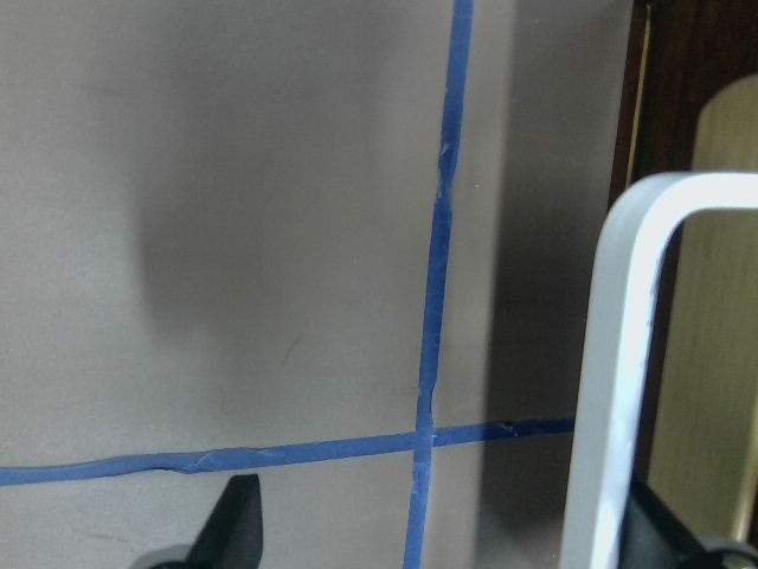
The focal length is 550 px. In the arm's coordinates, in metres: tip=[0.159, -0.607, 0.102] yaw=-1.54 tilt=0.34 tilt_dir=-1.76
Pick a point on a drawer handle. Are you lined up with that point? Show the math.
Drawer handle: at (628, 355)
Where the gripper would land: (334, 367)
Gap right in the picture: about 0.055 m
Gap up in the picture: about 0.037 m
Picture right, in the arm's axes = (cos(yaw), sin(yaw)) = (cos(-1.54), sin(-1.54)) = (0.031, -1.000)
Picture up, in the arm's axes = (-sin(yaw), cos(yaw)) = (1.000, 0.031)
Move = gap right * picture right + gap up * picture up = 0.055 * (0.031, -1.000) + 0.037 * (1.000, 0.031) = (0.039, -0.054) m
New position = tip + move = (0.159, -0.607) + (0.039, -0.054) = (0.198, -0.661) m
Distance to move = sqrt(0.039^2 + (-0.054)^2) = 0.067 m
Lined up (within 0.02 m)? 0.067 >= 0.02, so no
